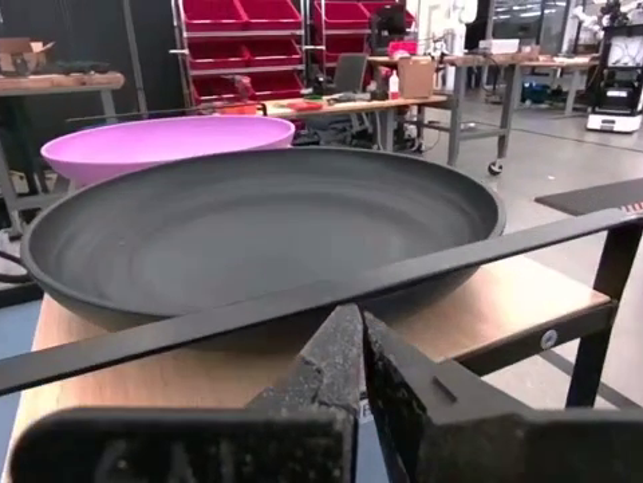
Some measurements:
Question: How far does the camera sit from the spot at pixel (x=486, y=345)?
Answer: 13.8 centimeters

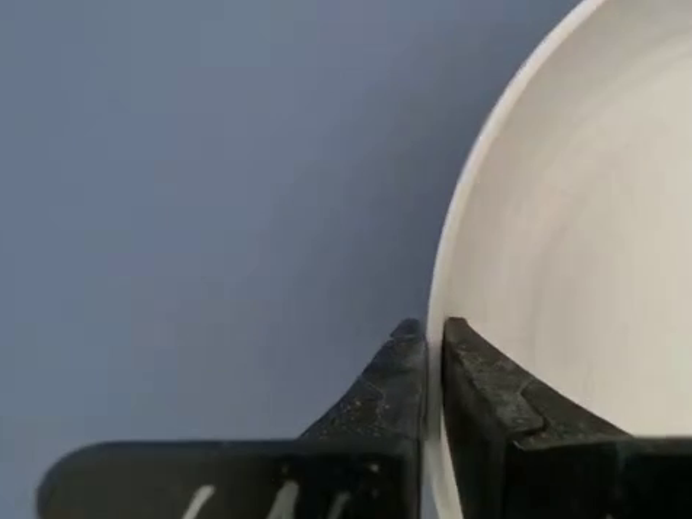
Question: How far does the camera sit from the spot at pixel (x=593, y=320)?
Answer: 12.1 centimeters

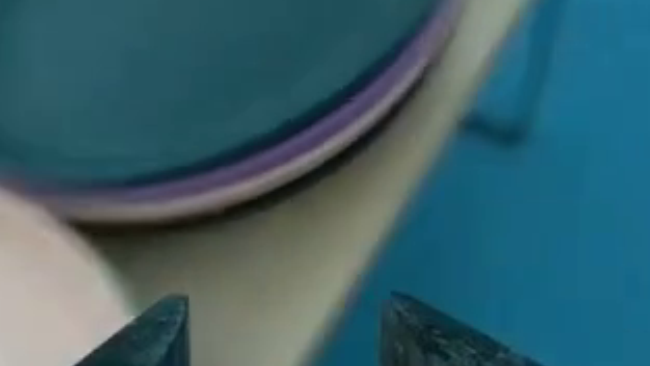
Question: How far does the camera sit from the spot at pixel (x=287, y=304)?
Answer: 20.0 centimeters

